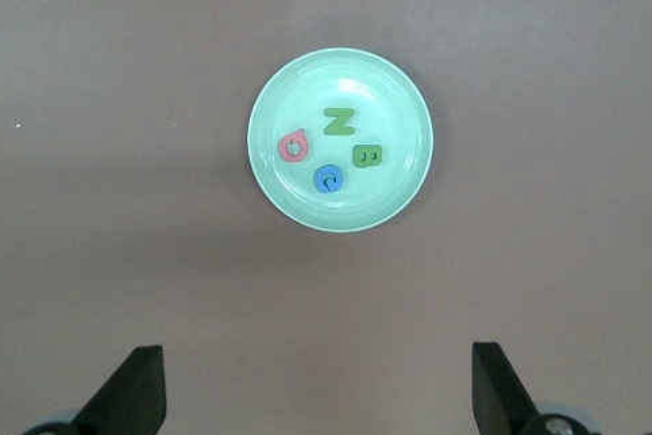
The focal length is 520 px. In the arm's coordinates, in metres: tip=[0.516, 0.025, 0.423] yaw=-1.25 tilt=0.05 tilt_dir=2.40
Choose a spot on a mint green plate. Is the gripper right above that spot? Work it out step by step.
Mint green plate: at (339, 127)
Spot straight below the gripper: (355, 163)
Offset right in the picture ~ -0.017 m
Offset up in the picture ~ 0.040 m
Picture right, in the arm's axes = (cos(yaw), sin(yaw)) = (cos(-1.25), sin(-1.25)) = (0.315, -0.949)
Picture up, in the arm's axes = (-sin(yaw), cos(yaw)) = (0.949, 0.315)
Move = offset right * picture right + offset up * picture up = -0.017 * (0.315, -0.949) + 0.040 * (0.949, 0.315) = (0.033, 0.029) m
Goal = tip + move = (0.516, 0.025) + (0.033, 0.029) = (0.549, 0.054) m
Distance to move = sqrt(0.033**2 + 0.029**2) = 0.044 m
Lined up (within 0.02 m)? 0.044 >= 0.02, so no
